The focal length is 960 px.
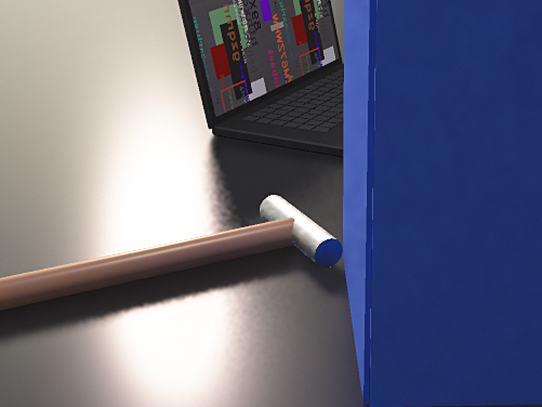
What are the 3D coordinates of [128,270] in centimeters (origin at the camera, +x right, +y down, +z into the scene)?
(-11.5, 5.4, 77.5)

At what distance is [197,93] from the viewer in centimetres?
131.0

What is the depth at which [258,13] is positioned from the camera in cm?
121.8

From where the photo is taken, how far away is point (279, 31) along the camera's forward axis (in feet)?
4.131

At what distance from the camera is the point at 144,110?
1.240 metres

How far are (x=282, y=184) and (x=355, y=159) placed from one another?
0.337m

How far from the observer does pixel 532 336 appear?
59.5cm

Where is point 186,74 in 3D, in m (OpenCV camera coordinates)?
(-0.123, -0.188, 1.407)

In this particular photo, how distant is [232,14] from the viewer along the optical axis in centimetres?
117.1

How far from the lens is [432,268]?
578 mm

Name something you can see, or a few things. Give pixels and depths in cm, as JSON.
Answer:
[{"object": "hammer", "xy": [153, 261], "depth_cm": 78.2}, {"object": "laptop", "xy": [263, 46], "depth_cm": 122.6}]

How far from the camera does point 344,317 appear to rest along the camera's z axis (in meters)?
0.726
